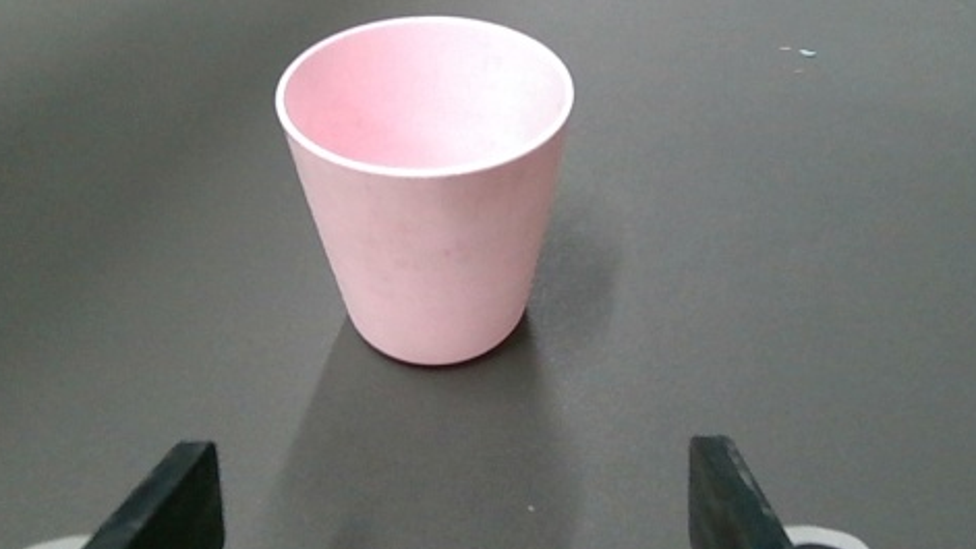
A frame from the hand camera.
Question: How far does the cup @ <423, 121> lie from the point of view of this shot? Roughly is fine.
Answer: 25 centimetres.

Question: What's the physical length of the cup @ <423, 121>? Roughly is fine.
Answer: 10 centimetres.

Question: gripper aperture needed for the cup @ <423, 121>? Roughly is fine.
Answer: 7 centimetres.

